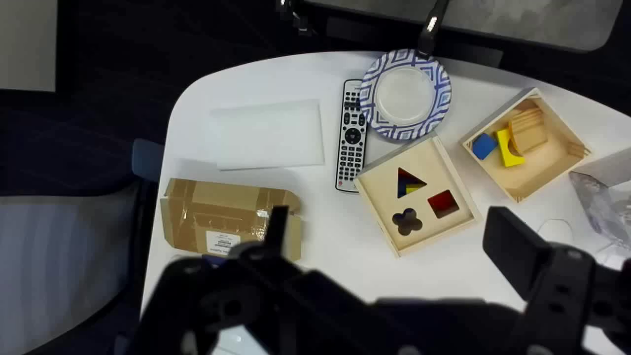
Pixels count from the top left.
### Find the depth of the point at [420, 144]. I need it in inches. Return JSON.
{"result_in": 21.3}

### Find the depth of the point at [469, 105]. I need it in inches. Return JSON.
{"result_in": 25.2}

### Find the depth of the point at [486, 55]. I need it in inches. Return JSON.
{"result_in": 45.3}

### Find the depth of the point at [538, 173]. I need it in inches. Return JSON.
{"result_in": 24.5}

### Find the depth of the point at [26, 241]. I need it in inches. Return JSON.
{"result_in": 32.5}

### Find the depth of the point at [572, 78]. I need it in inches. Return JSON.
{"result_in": 49.2}

